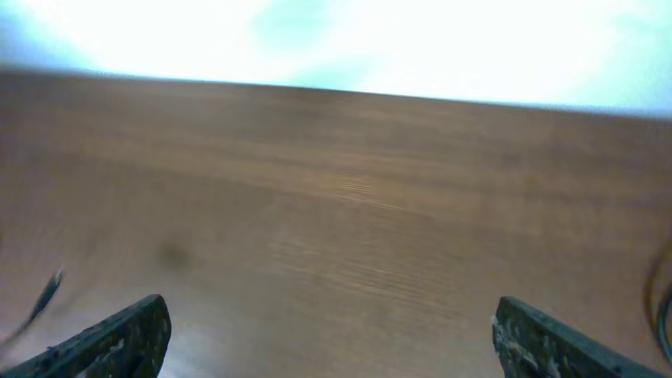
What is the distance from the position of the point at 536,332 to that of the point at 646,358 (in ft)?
1.118

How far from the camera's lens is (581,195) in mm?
349

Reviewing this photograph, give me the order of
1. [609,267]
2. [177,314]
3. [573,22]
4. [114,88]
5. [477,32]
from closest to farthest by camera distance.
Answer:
[573,22]
[477,32]
[609,267]
[177,314]
[114,88]

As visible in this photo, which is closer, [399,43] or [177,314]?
[399,43]

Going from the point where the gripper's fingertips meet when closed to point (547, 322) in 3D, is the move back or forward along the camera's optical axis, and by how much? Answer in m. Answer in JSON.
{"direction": "back", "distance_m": 0.020}

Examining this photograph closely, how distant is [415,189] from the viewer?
15.61 inches

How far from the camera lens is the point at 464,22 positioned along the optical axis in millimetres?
298

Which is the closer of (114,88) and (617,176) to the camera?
(617,176)

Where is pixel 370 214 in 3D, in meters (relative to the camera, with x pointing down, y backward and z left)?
(0.031, -0.402, -0.044)

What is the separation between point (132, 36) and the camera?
0.458 meters

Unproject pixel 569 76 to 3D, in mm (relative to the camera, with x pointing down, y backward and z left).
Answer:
(-109, -329, -231)

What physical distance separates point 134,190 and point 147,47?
0.678 ft

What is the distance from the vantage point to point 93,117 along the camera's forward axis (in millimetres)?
578

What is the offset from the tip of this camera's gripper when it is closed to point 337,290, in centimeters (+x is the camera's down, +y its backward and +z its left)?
(8.1, -29.1, -0.5)

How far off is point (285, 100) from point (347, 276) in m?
0.259

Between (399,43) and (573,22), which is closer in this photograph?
(573,22)

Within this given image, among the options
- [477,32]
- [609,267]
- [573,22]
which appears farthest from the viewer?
[609,267]

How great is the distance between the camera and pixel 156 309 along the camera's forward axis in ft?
0.291

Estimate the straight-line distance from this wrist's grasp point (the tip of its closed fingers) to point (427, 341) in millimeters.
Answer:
295

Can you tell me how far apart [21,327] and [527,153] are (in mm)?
712

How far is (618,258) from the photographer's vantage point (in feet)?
1.066

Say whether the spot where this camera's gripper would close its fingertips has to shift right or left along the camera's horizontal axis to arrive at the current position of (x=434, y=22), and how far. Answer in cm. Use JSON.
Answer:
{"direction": "right", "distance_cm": 9.2}

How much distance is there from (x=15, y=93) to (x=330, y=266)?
72.0 cm

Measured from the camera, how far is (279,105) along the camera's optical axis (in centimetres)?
48.2

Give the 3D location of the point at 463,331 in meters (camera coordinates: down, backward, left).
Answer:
(0.144, -0.340, -0.131)

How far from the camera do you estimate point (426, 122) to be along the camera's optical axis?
0.418 metres

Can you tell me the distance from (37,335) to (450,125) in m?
0.627
